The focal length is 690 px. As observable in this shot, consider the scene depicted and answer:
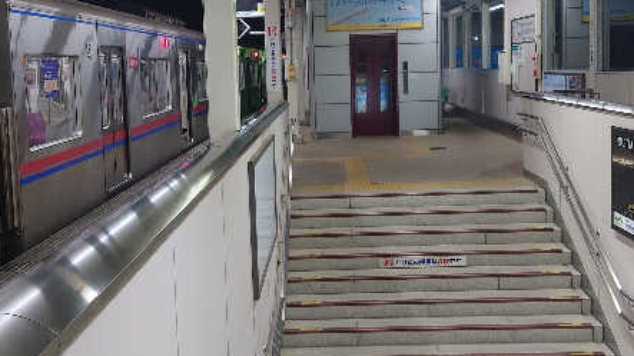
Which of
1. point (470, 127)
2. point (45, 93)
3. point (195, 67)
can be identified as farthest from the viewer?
point (470, 127)

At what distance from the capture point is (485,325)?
625 centimetres

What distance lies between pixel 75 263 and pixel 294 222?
232 inches

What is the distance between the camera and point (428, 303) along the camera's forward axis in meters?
6.48

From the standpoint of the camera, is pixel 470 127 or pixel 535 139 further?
pixel 470 127

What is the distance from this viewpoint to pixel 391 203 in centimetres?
747

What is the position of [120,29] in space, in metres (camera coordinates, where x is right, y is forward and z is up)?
(-1.86, 6.50, 1.41)

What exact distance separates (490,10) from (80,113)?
565 inches

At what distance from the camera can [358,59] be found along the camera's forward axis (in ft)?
41.9

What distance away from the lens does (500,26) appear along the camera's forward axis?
18.3 m

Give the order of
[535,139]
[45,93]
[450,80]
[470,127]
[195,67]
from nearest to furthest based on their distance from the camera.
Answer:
[45,93], [535,139], [195,67], [470,127], [450,80]

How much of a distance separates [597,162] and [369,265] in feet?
7.70

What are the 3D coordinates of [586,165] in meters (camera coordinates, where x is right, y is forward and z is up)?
(2.37, 6.13, 0.12)

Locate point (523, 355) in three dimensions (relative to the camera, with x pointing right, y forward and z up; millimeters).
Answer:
(1736, 5956, -1488)

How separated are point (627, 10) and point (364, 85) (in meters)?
4.59

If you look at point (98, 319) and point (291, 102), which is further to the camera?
point (291, 102)

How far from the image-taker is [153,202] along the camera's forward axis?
215 cm

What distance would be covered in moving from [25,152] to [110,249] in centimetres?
326

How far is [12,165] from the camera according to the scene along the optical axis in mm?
4247

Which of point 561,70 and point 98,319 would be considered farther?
point 561,70

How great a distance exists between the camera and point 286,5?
40.3 ft

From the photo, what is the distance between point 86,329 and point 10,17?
352 cm

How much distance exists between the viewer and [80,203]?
18.3ft
